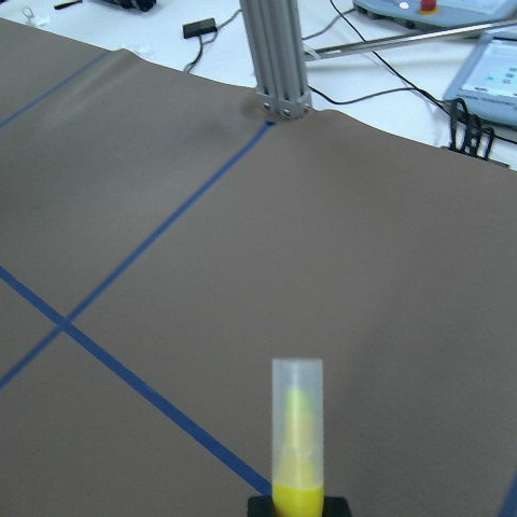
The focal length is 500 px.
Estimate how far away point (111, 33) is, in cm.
115.8
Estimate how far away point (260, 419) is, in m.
0.396
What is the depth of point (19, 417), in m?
0.437
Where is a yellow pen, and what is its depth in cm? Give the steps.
Pixel: (296, 377)
Edges: (273, 437), (322, 437)
Apparent span = 322 - 273 = 49 px
Physical span ≈ 1.5 cm
Distance from the camera = focal length × physical span / apparent span = 500 × 1.5 / 49 = 15.3 cm
